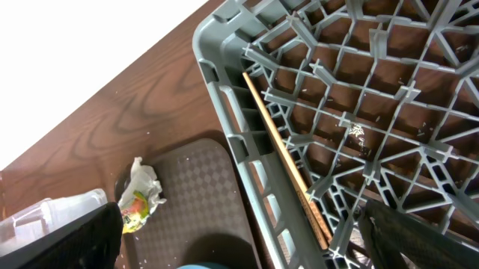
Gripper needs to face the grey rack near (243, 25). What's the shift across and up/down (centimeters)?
0.6 centimeters right, 6.9 centimeters up
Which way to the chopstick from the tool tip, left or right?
Right
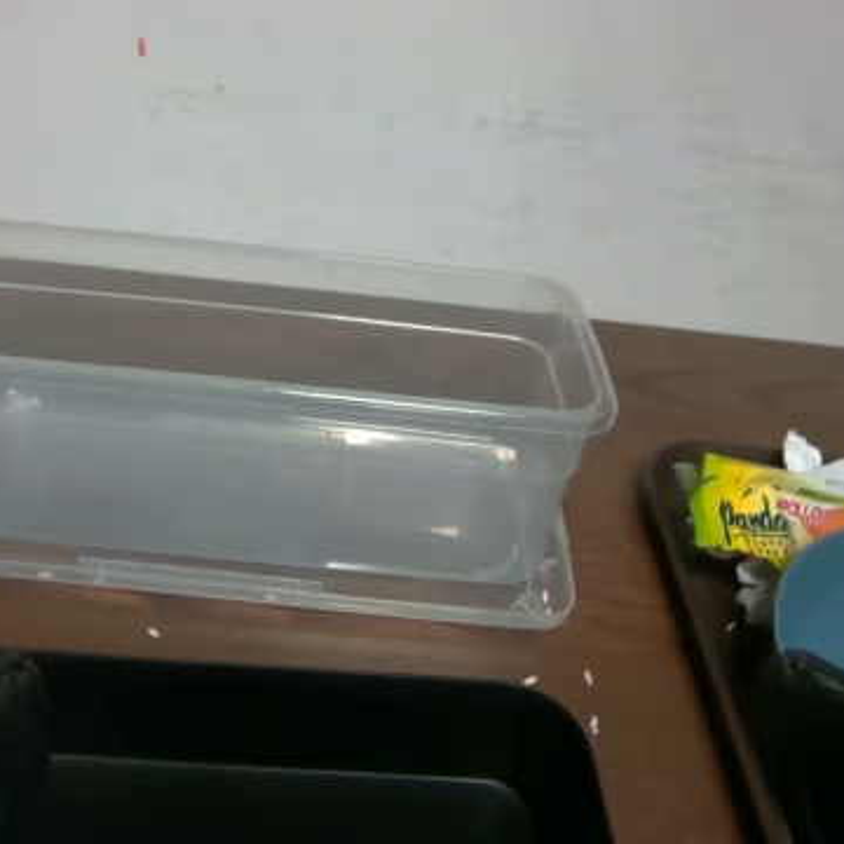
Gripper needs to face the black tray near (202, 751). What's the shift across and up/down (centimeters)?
6.5 centimeters left, 13.9 centimeters down
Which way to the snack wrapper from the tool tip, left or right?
Right
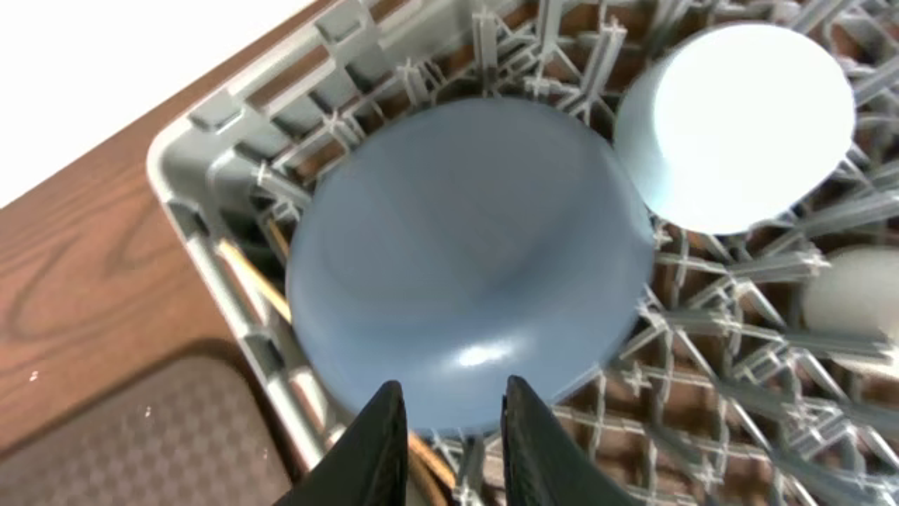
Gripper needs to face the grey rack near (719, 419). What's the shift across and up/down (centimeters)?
17.5 centimeters right, 14.7 centimeters down
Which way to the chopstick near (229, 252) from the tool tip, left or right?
Left
